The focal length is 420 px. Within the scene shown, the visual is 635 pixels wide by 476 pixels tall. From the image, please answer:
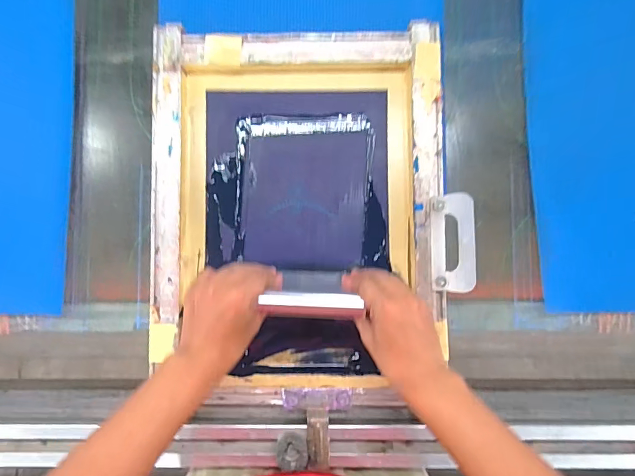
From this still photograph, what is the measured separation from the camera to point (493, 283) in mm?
569

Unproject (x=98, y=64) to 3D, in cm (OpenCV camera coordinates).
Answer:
(-29.6, -23.5, 54.6)

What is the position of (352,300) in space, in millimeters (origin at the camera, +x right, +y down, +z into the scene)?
(38, 68, 460)

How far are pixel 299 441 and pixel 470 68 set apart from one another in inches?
20.99

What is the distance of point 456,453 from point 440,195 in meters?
0.293

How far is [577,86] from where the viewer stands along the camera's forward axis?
680 millimetres

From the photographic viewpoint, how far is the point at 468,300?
568 mm

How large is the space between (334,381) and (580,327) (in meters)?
0.326

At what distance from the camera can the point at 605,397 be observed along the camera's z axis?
567 mm

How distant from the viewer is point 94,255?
0.555 meters

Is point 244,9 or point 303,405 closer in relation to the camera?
point 303,405

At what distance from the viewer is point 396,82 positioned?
22.01 inches

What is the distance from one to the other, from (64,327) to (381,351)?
418 mm

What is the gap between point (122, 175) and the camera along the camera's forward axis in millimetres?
567

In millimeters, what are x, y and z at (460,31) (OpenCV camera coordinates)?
(193, -279, 570)

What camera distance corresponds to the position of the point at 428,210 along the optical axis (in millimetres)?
539

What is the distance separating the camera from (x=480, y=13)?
568mm

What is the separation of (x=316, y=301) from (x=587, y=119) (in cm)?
54.1

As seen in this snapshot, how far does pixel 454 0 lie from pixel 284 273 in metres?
0.430
